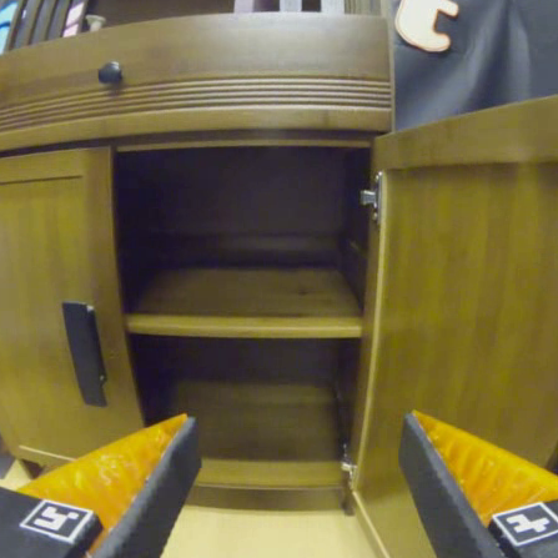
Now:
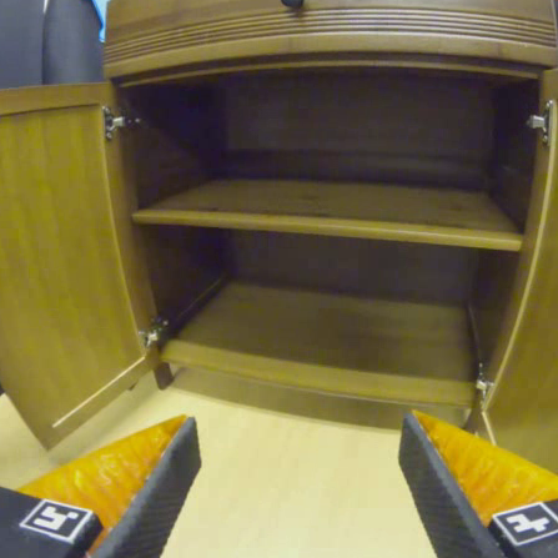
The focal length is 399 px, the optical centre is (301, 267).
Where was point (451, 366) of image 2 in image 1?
[321, 448]
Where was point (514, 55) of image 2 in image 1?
[342, 123]
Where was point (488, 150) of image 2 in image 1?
[337, 220]
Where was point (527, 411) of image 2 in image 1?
[392, 495]
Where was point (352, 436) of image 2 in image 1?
[225, 523]
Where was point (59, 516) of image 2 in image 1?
on the gripper
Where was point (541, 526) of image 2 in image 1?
on the gripper
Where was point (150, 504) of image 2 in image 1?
on the gripper
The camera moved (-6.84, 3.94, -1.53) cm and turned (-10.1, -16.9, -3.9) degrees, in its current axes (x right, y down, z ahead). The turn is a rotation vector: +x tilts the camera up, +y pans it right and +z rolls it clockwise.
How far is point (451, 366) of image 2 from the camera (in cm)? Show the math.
Same point in image 1: (321, 448)
Lens distortion: too large to triangulate
Depth ≈ 61.2 cm
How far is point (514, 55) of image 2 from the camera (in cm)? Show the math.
Same point in image 1: (342, 123)
Lens distortion: too large to triangulate
Depth ≈ 31.3 cm
